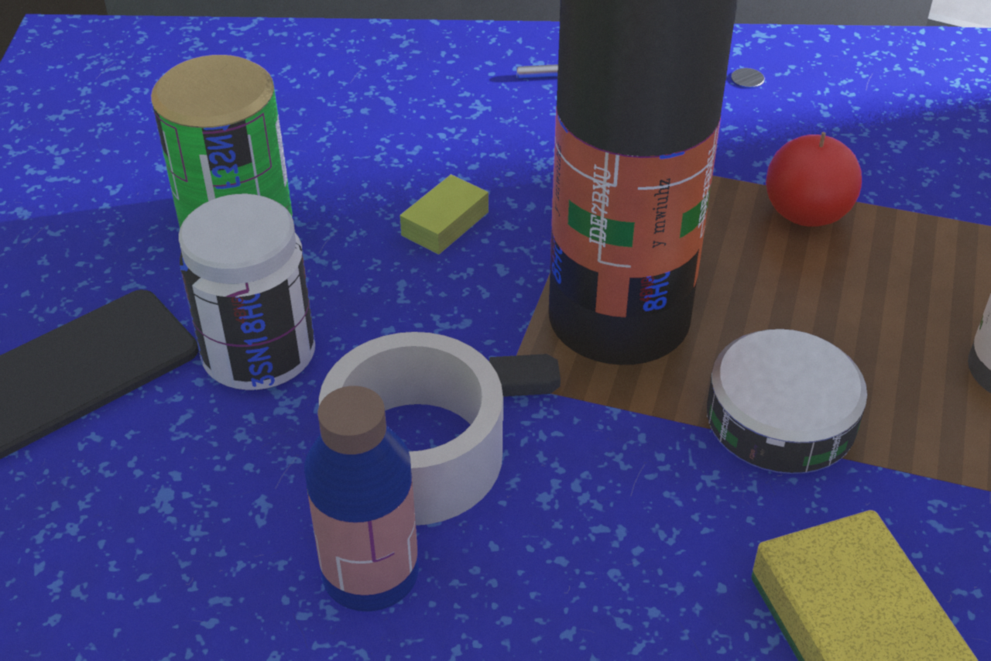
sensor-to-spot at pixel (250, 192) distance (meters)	0.816
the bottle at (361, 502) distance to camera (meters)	0.599
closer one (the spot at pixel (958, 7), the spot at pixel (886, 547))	spot at pixel (886, 547)
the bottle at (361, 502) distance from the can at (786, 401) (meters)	0.250
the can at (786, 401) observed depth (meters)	0.713
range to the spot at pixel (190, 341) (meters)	0.784
